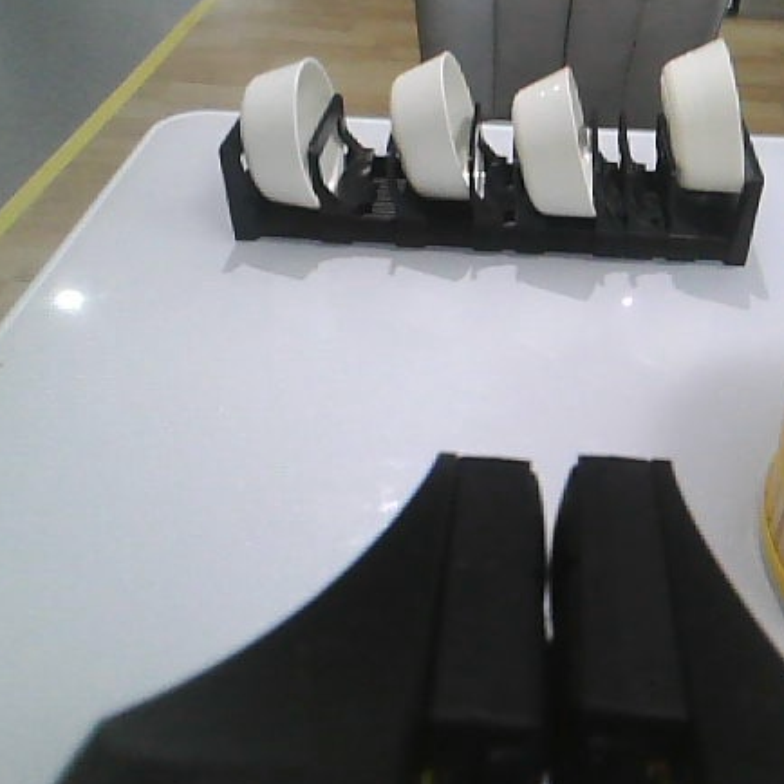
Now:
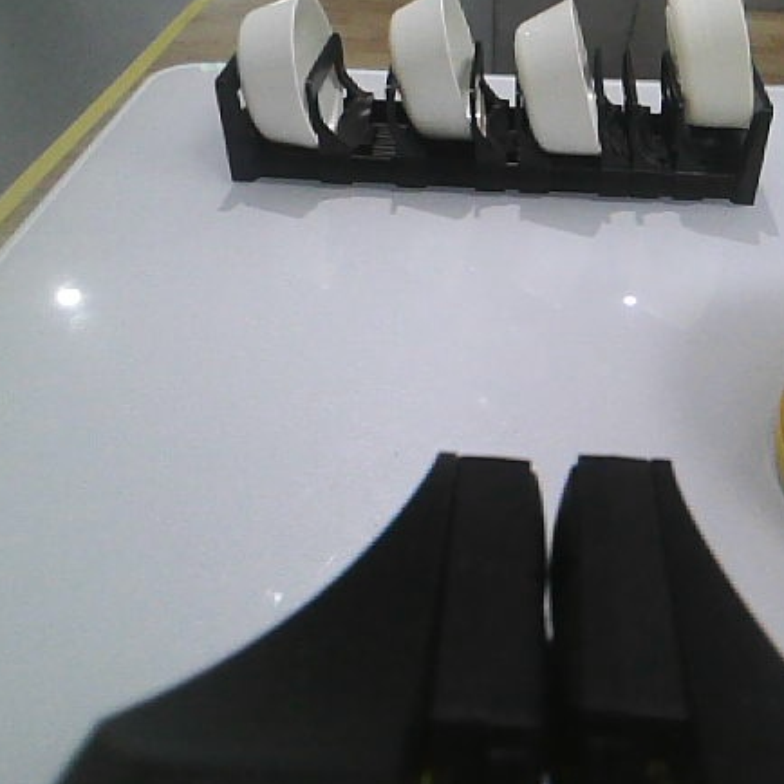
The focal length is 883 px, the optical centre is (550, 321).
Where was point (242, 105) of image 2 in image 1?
[245, 168]
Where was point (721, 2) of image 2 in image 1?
[714, 74]
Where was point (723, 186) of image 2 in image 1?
[715, 248]
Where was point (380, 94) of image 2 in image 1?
[380, 151]
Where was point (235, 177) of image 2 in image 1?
[238, 236]
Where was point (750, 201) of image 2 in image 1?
[741, 262]
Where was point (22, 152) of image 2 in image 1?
[25, 162]
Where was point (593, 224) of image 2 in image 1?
[587, 286]
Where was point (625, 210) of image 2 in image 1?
[619, 271]
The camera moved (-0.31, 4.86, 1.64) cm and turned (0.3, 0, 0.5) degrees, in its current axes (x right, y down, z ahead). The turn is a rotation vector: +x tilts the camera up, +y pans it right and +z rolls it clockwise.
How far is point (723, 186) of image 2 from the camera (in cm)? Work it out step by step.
Same point in image 1: (715, 248)
Lens distortion: small
Corrected for the turn = (715, 248) rotated by (-0.3, 0, -0.5) degrees = (714, 251)
Disparity in y = 251 - 186 = 65 px
Pixels from centre = 251 - 321 = -70 px
Depth = (focal length * move down - pixels from centre * move ahead) / disparity = (883 * 4.86 - (-70) * 1.64) / 65 = (4291.38 - (-114.8)) / 65 = 4406.18 / 65 = 67.8 cm
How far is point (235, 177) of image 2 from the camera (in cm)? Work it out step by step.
Same point in image 1: (238, 236)
Lens distortion: small
Corrected for the turn = (238, 236) rotated by (-0.3, 0, -0.5) degrees = (237, 243)
Disparity in y = 243 - 177 = 66 px
Pixels from centre = 243 - 321 = -78 px
Depth = (focal length * move down - pixels from centre * move ahead) / disparity = (883 * 4.86 - (-78) * 1.64) / 66 = (4291.38 - (-127.92)) / 66 = 4419.3 / 66 = 67.0 cm
